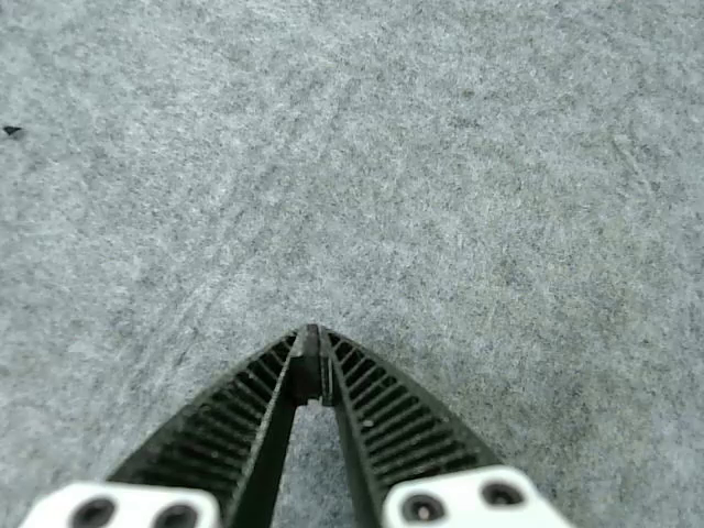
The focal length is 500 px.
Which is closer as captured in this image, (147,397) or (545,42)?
(147,397)

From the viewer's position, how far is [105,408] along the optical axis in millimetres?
151

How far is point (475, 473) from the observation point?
0.249ft

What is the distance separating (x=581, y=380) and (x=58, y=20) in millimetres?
228

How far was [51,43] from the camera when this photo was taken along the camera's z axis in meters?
0.190

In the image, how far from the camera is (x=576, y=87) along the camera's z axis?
19.2 cm

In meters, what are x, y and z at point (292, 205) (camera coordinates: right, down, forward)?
(-0.017, -0.018, 0.173)

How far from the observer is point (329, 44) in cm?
19.4

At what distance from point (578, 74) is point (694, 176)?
0.057 meters

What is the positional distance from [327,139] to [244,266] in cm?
5.6

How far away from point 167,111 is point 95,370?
93 mm

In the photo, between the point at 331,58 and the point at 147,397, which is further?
the point at 331,58

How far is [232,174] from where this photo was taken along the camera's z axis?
17.6 centimetres

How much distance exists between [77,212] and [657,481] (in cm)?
20.2

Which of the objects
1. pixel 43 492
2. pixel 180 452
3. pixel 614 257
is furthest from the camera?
pixel 614 257

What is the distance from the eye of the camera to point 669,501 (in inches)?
5.79

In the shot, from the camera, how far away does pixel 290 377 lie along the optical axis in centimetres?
11.7

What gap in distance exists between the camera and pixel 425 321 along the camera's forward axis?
6.37 inches

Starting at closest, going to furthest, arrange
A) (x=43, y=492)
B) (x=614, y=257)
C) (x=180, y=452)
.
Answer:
1. (x=180, y=452)
2. (x=43, y=492)
3. (x=614, y=257)

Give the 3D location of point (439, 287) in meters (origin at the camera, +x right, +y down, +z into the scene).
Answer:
(0.033, 0.010, 0.166)

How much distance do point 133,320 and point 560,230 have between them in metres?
0.145

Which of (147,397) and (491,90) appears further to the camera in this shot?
(491,90)

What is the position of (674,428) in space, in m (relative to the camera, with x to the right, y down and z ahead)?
(0.103, 0.052, 0.154)
